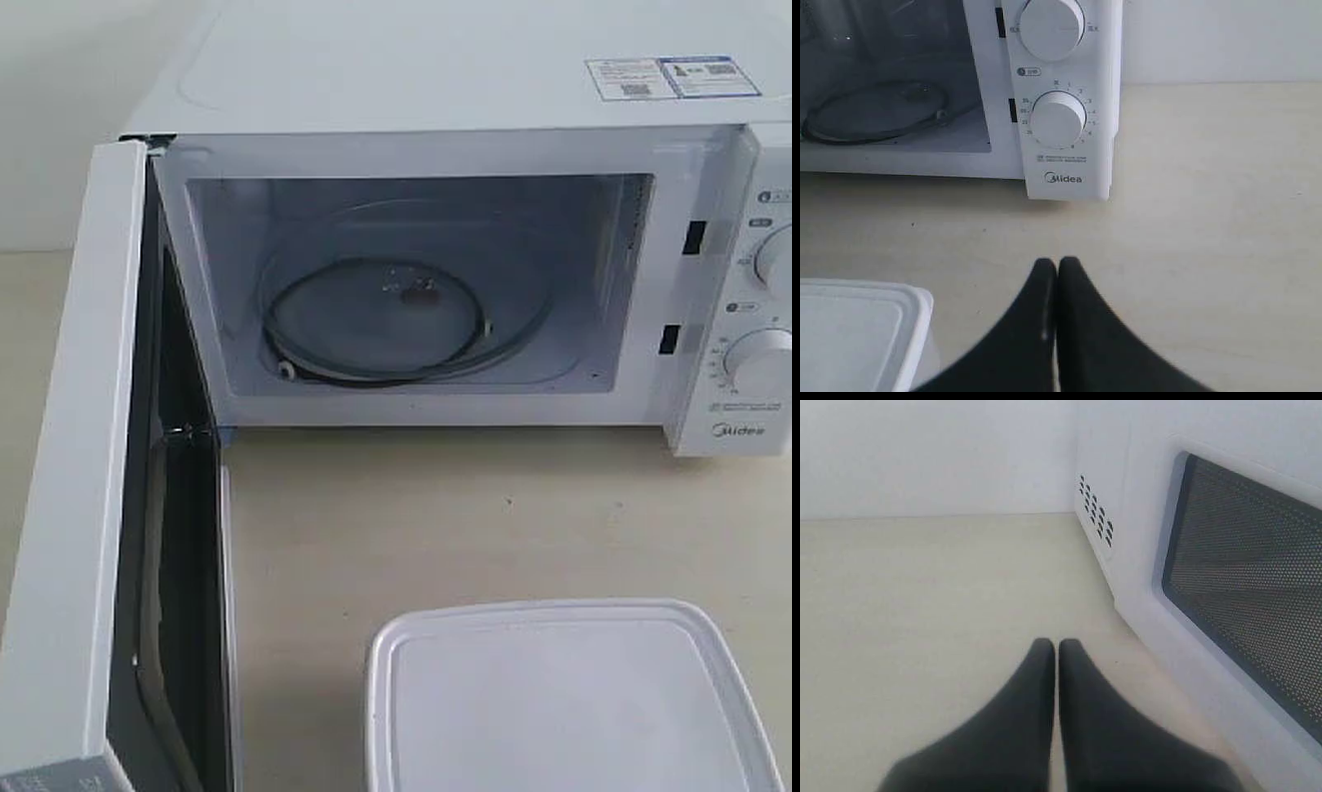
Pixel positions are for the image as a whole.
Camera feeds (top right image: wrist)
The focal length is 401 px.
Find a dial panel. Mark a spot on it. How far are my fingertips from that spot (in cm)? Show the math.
Where the fingertips would meet: at (1058, 286), depth ≈ 12.0 cm
Dial panel: at (1059, 121), depth ≈ 32.3 cm
Ahead = object depth − fingertip depth = 32.3 − 12.0 = 20.3 cm
Right of the fingertips ≈ 0.0 cm
Down from the fingertips ≈ -7.9 cm
Straight-line distance = √(ahead² + right² + down²) = √(20.3² + 0.0² + (-7.9)²) = 21.8 cm
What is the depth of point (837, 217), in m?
0.432
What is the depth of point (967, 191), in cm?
45.0
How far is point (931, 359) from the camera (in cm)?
29.2
